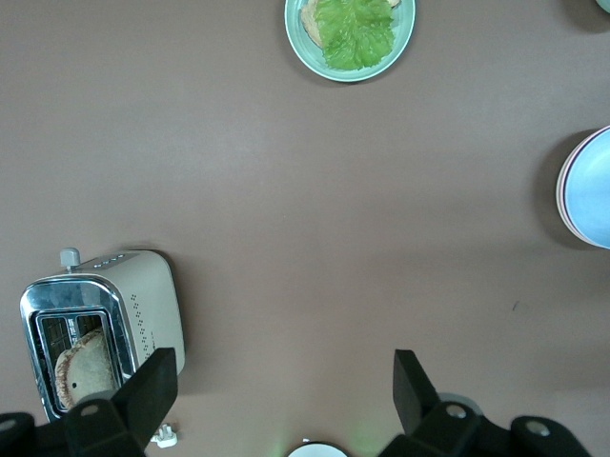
**the depth at the spot at (x=503, y=367), in centimeters? Return JSON.**
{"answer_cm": 67}

**Between the spot at (x=503, y=367) and the blue plate near (x=591, y=190), how far is it, in centimeters? Return JSON.**
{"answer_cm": 34}

**Tell me how far into the scene the blue plate near (x=591, y=190) sits, measured from the camera. (in centimeters) Return JSON.**
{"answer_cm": 59}

**I need the actual distance from the spot at (x=257, y=266) to the spot at (x=15, y=133), not the on-screen one. (in centimeters) Return JSON.**
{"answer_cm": 49}

**What is the true 3D distance from the spot at (x=380, y=228) to the spot at (x=442, y=349), in centimeters? Return JSON.**
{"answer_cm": 25}

